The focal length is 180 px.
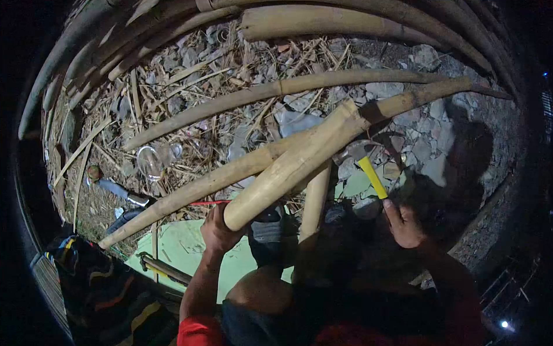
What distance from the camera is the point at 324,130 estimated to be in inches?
12.42

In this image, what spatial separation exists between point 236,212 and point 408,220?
14.90 inches

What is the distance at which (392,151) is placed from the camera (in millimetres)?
446

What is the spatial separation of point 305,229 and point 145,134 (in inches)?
21.33

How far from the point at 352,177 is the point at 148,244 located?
2.797 feet

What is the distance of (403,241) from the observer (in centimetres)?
26.3

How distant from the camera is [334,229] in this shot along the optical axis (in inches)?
19.83

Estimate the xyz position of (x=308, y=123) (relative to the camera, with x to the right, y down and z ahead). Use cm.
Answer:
(8.0, -12.5, 43.5)

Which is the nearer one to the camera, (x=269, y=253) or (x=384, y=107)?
(x=384, y=107)

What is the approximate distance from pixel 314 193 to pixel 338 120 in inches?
8.11

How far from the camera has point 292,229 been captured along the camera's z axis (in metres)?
0.523

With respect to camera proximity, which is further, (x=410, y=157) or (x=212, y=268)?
(x=410, y=157)

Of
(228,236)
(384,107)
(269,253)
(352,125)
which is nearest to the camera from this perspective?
(352,125)

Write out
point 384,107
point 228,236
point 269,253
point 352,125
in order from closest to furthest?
1. point 352,125
2. point 384,107
3. point 228,236
4. point 269,253

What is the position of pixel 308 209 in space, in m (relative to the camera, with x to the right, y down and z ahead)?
(0.085, 0.096, 0.465)

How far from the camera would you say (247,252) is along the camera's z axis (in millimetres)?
551

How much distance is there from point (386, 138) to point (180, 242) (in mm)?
778

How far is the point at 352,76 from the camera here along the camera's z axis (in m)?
0.346

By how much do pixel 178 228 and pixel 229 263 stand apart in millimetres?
221

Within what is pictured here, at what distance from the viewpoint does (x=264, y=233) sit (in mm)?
488

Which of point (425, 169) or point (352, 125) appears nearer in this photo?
point (352, 125)

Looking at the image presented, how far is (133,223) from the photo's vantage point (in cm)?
53.9

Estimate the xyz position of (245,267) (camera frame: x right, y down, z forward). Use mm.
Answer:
(-106, 313, 531)
